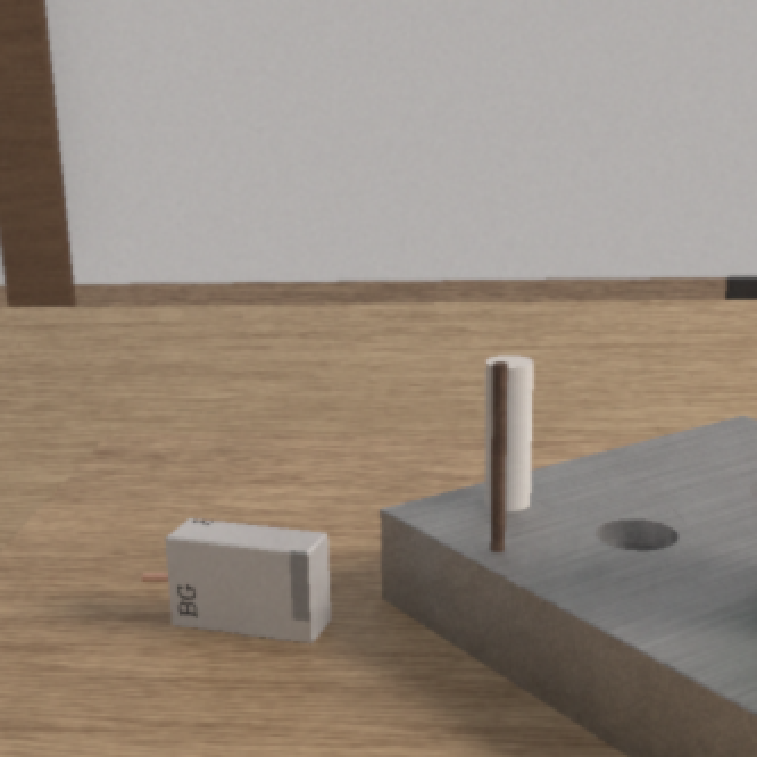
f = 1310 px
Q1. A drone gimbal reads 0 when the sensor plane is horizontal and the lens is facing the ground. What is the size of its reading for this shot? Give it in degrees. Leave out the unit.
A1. 74

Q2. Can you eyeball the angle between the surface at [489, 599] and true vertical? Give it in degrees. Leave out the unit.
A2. 0

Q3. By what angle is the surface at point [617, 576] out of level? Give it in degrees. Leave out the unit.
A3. 0

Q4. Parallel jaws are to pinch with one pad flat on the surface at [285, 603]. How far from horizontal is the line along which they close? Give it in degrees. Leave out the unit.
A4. 0

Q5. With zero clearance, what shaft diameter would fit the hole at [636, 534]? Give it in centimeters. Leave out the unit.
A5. 2.9

